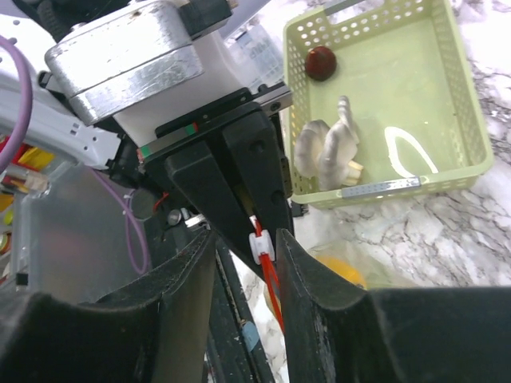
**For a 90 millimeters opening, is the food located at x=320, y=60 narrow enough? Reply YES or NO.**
YES

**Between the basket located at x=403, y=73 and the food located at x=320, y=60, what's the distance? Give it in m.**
0.120

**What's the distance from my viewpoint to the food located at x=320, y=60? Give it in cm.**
46.8

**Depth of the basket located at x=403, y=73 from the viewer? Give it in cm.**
44.4

